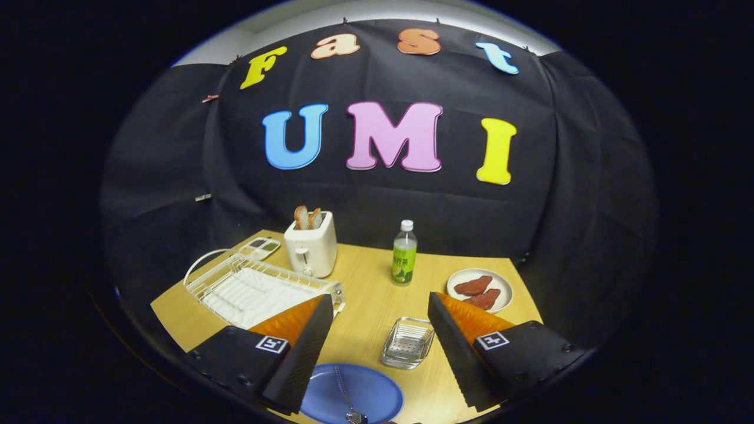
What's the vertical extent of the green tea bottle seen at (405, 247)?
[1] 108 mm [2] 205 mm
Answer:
[2]
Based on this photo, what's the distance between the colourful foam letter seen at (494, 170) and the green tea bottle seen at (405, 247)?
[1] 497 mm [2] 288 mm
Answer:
[1]
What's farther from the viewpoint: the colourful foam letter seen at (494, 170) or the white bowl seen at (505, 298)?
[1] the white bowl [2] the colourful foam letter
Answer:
[2]
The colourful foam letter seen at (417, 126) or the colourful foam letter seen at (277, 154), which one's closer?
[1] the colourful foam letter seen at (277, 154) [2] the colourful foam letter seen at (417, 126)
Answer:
[2]
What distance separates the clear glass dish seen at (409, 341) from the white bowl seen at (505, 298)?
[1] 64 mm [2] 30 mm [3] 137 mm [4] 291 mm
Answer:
[4]
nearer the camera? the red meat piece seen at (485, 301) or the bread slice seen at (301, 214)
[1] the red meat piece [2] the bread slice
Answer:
[1]
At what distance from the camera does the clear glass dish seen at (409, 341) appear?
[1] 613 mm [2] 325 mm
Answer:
[2]
